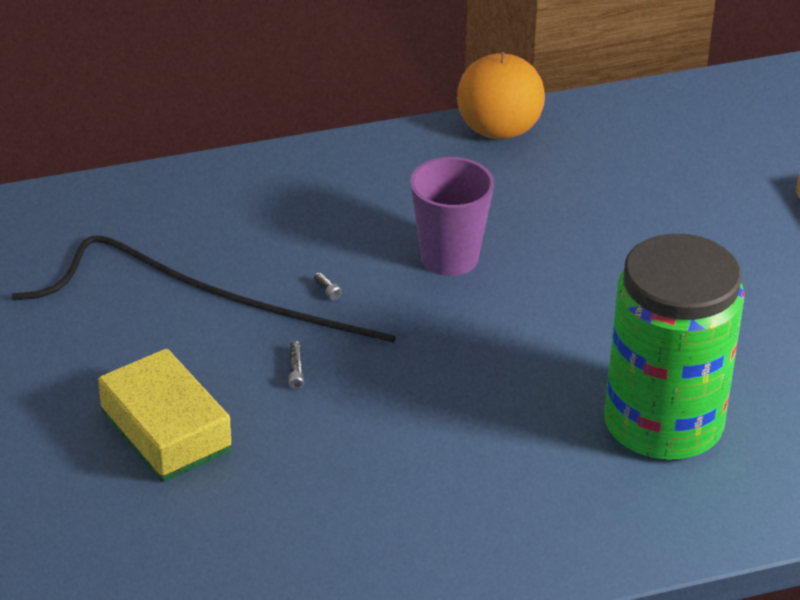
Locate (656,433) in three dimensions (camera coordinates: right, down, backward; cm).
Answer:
(18.6, 9.7, -154.1)

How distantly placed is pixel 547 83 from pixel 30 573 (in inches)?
72.97

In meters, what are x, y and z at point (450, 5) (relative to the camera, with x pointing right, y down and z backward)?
(0.090, -0.524, -3.787)

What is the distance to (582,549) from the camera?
58.81 inches

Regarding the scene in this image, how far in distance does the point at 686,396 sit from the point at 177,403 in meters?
0.368

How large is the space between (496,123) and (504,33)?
145.9 cm

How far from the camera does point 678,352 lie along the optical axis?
1.489 meters

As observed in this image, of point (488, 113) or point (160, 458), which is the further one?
point (488, 113)

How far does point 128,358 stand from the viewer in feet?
5.385

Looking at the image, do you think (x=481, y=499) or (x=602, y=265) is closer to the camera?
(x=481, y=499)

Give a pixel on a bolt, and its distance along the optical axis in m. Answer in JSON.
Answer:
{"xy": [328, 287], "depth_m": 1.692}

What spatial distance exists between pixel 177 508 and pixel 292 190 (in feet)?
1.255

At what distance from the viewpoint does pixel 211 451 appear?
155.0 cm

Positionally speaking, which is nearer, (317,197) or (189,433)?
(189,433)

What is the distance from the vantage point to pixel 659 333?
1482mm

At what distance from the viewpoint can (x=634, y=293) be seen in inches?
58.47

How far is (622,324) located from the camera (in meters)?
1.508

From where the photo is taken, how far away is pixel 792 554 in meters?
1.493

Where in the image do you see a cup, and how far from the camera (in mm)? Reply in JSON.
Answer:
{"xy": [451, 212], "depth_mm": 1670}
